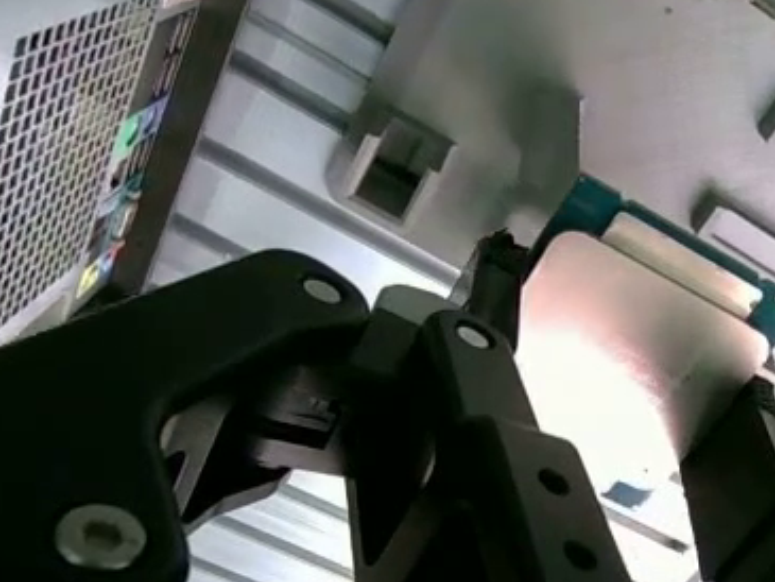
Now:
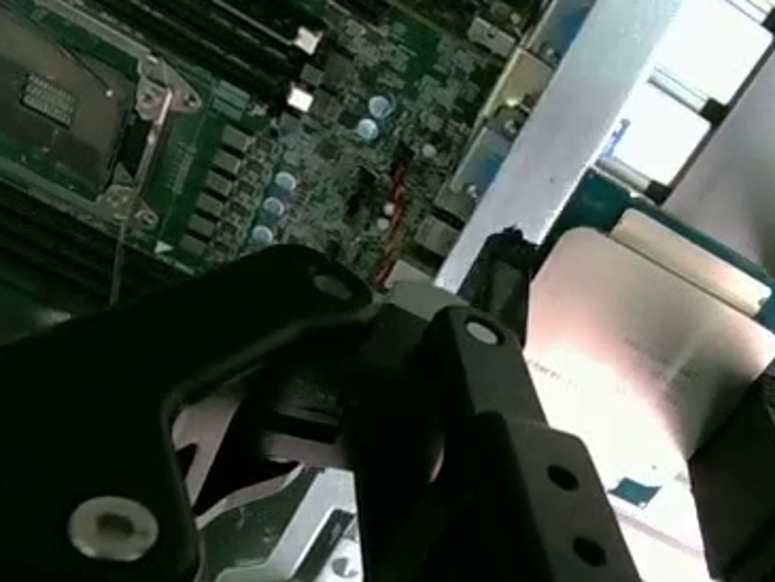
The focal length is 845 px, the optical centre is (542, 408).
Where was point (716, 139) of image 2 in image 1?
out of view
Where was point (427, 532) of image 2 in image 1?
on the gripper
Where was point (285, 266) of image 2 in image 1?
on the gripper
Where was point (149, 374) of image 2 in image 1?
on the gripper
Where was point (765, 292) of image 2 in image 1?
moved
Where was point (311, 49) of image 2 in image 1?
out of view
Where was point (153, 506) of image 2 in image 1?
on the gripper
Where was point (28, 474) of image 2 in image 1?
on the gripper
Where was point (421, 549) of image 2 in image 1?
on the gripper
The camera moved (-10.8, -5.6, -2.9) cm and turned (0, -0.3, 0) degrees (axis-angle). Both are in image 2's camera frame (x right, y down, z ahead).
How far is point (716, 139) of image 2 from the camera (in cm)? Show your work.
Same point in image 1: out of view, so can't triangulate
Depth ≈ 33.4 cm
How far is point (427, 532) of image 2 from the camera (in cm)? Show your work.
Same point in image 1: it moves with the camera, so can't triangulate
Depth ≈ 9.7 cm
